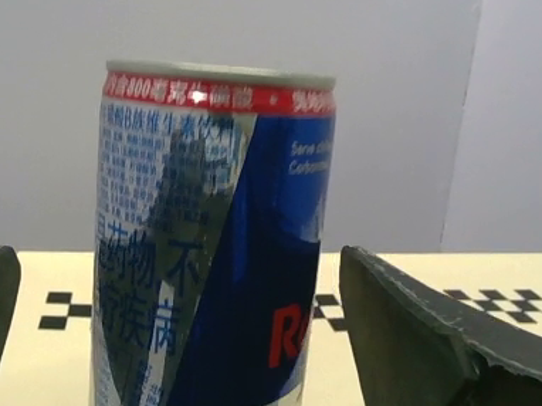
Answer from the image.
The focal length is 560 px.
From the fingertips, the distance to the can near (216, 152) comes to 0.053 meters.
